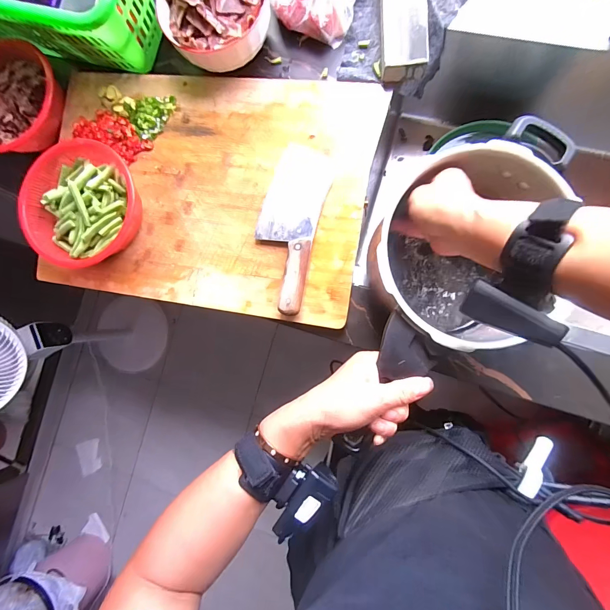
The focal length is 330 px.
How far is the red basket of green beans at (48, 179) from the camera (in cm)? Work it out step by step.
Endpoints: (79, 138), (79, 269)
True size ~ 18.9 cm
Size in pixels = 269 - 138 = 131 px
Distance = focal length * true size / size in pixels = 330 * 18.9 / 131 = 47.6 cm
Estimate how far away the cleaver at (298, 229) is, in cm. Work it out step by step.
Endpoints: (318, 152), (278, 311)
True size ~ 22.4 cm
Size in pixels = sqrt((318 - 278)**2 + (311 - 152)**2) = 164 px
Distance = focal length * true size / size in pixels = 330 * 22.4 / 164 = 45.1 cm
